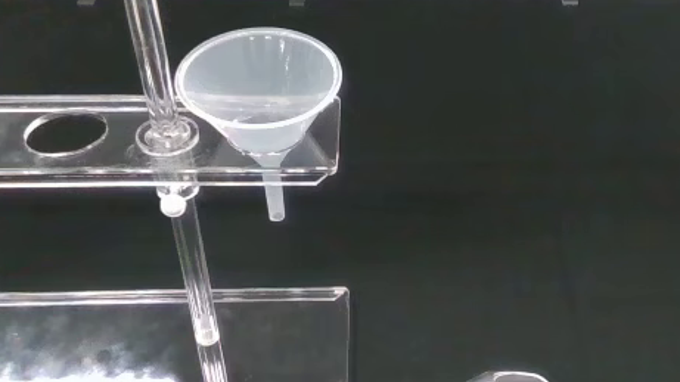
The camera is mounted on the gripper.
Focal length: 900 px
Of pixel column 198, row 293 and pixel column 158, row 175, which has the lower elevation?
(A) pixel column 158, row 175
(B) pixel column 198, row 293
B
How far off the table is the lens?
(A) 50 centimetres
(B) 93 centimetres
A
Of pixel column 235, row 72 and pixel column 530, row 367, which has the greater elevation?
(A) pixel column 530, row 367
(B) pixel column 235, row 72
B
